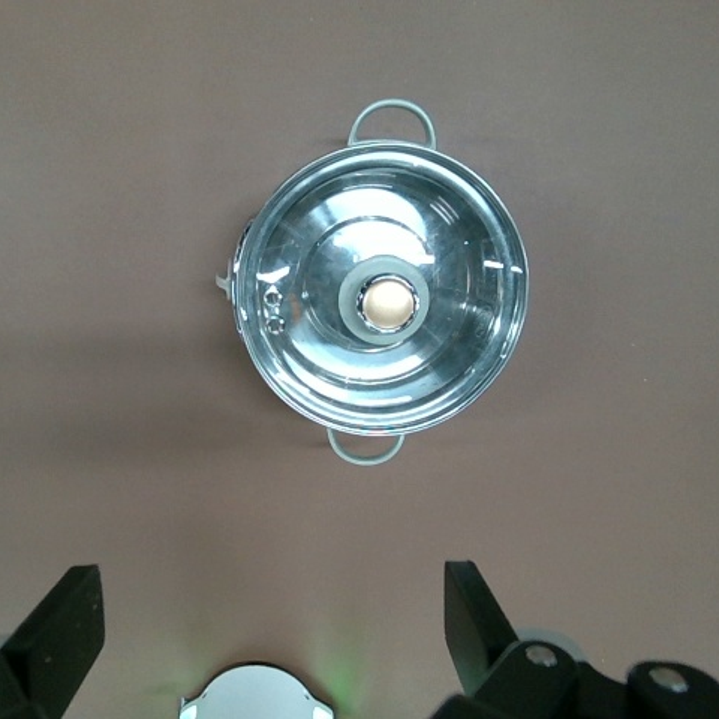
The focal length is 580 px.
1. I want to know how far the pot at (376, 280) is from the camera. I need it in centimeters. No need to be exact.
43 cm
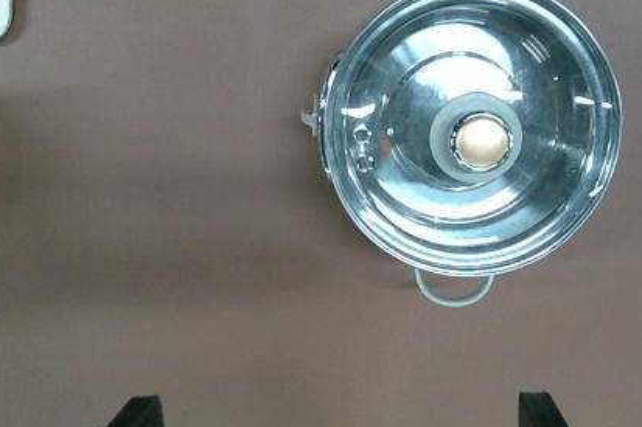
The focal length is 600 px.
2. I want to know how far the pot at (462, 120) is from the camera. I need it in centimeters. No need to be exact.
44 cm
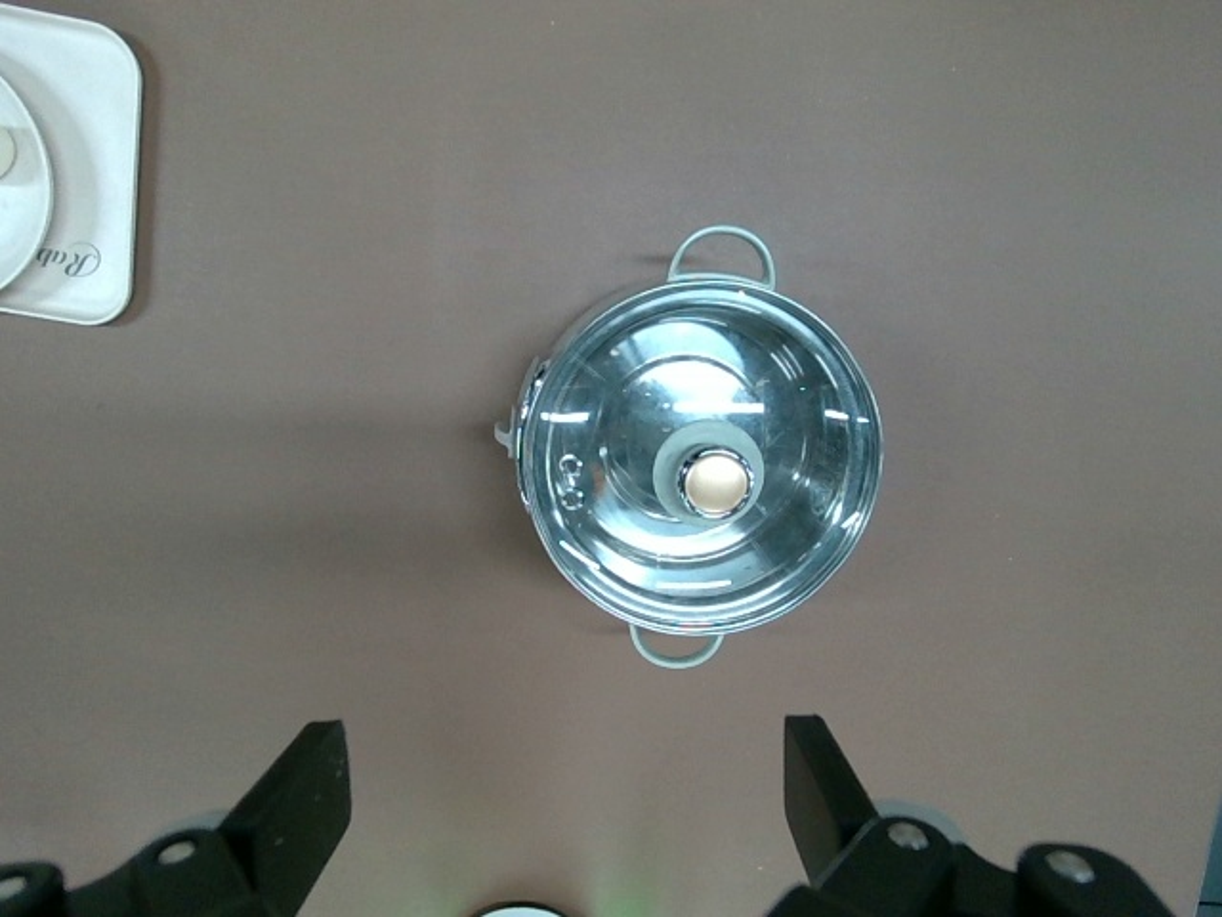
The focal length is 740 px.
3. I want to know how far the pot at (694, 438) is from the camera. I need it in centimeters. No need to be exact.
45 cm
